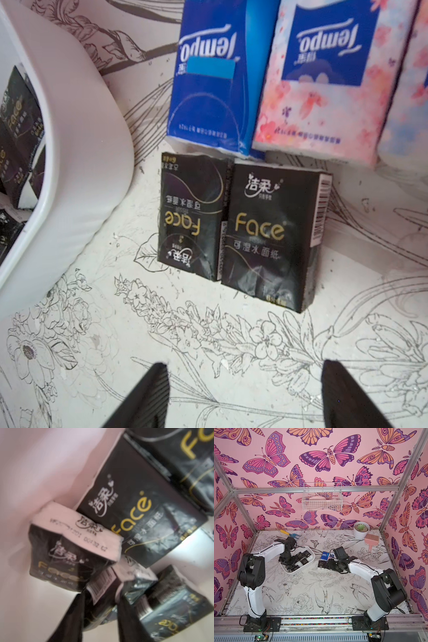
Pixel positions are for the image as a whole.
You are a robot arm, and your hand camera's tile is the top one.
Say how far point (307, 394) is from the storage box seen at (71, 171). Answer: 17.4 cm
What is the distance between the camera and the storage box seen at (71, 171)? Answer: 16.1 cm
Range to point (307, 394)? Answer: 14.7 cm
What's the camera's distance to point (104, 102)? Answer: 19.4 cm
I want to know how far point (35, 326) is from the camera. Answer: 31.6 cm
Does the camera see point (352, 420) from a shorter distance than point (385, 320)? Reply YES or NO. Answer: YES
